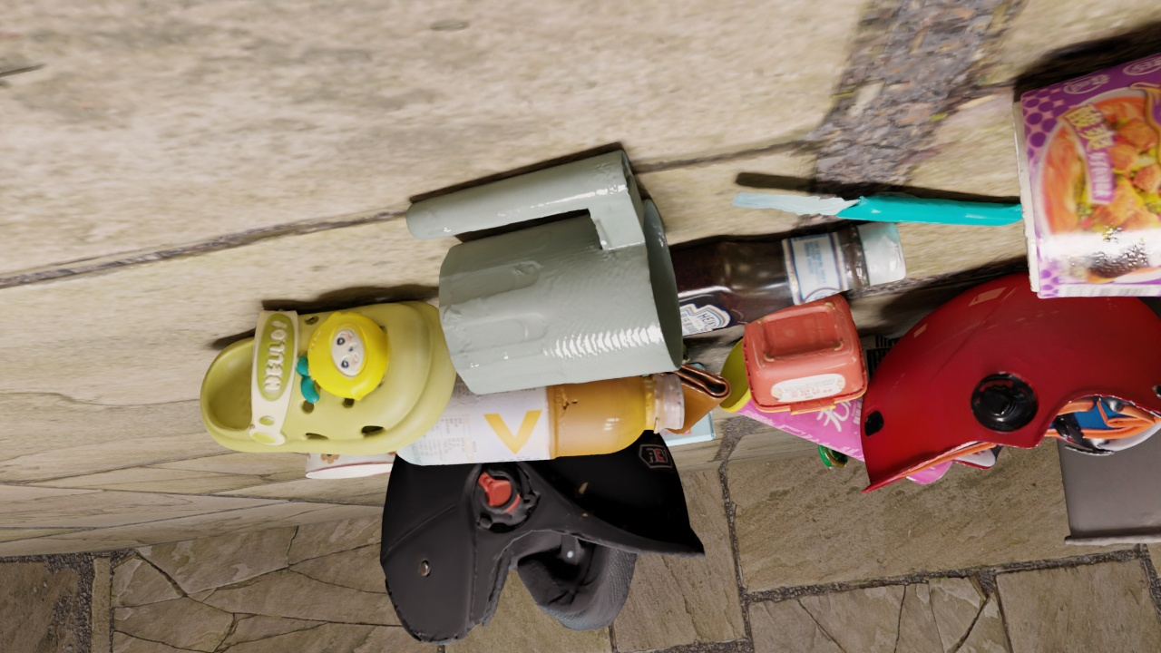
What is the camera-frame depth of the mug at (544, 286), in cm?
39.8
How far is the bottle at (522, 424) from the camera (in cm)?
55.0
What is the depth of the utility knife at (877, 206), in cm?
43.9
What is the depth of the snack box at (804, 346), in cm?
63.9
